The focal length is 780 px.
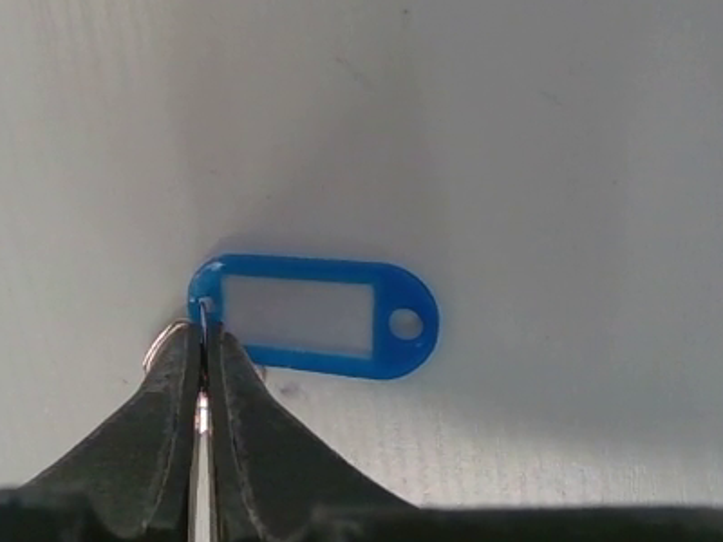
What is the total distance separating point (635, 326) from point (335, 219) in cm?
5.3

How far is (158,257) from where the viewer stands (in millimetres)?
159

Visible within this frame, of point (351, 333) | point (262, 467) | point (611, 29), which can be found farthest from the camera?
point (351, 333)

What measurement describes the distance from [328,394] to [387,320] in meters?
0.021

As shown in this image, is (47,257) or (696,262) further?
(47,257)

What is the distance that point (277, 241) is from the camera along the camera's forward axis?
152 millimetres

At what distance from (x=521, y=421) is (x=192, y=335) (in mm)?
61

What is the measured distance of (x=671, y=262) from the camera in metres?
0.135

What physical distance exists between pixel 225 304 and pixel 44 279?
0.151ft

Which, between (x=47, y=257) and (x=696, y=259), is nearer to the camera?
(x=696, y=259)

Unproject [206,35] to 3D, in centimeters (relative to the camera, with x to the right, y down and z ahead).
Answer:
(-2.9, -4.5, 14.5)

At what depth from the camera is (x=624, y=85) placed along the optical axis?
130 mm

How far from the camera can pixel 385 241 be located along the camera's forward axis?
0.146m

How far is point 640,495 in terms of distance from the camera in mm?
145

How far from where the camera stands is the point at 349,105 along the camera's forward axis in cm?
14.1

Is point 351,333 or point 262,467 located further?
point 351,333

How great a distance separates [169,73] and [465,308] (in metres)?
0.072

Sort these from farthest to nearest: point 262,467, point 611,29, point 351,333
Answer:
point 351,333, point 611,29, point 262,467

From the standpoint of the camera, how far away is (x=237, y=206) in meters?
0.152

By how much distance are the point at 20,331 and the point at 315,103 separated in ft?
0.298

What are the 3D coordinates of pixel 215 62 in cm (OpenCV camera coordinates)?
(-2.8, -4.0, 14.6)

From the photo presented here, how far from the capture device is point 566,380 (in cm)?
14.4

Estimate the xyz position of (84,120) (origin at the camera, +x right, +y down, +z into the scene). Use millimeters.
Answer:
(-58, -32, 156)
